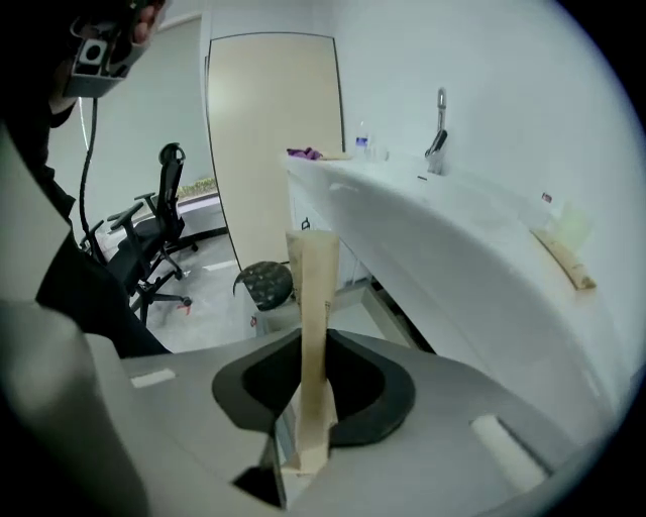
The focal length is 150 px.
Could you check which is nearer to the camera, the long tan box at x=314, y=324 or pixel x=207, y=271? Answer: long tan box at x=314, y=324
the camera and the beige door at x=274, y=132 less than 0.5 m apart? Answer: No.
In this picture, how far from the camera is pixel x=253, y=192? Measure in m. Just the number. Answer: 0.947
